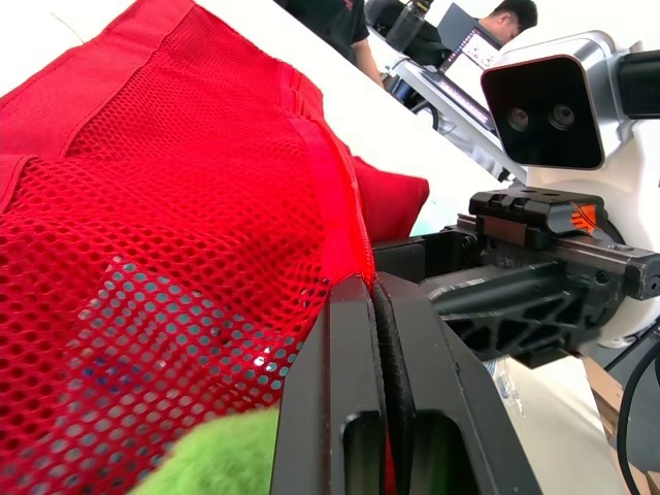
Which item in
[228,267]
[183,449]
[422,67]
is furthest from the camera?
[422,67]

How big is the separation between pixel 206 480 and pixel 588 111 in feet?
0.437

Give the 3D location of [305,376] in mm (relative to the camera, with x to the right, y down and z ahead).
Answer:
(-4, 20, 63)

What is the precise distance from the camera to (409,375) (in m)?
0.062

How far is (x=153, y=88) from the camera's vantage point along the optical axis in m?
0.196

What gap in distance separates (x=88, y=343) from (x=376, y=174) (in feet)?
0.366

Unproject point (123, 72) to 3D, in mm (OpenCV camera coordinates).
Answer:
(-106, -90, 201)

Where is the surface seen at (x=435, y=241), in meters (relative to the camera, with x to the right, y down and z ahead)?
(0.039, -0.003, 0.155)

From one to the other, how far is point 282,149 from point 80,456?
0.115m

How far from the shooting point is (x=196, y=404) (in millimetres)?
96

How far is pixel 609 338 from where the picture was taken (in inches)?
5.36

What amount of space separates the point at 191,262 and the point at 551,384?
29.1cm

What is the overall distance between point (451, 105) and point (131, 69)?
1011 mm

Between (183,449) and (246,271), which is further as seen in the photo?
(246,271)

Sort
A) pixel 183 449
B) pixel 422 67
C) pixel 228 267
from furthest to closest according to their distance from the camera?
pixel 422 67 → pixel 228 267 → pixel 183 449

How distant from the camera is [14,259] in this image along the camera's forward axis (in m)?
0.095

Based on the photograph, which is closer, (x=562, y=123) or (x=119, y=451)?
(x=119, y=451)

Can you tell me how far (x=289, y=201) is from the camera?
12.9 cm

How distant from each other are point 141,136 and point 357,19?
3.106 ft

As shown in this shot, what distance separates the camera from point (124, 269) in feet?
0.344

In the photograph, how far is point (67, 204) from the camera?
114 mm

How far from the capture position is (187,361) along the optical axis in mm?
101

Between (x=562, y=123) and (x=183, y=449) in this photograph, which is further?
(x=562, y=123)
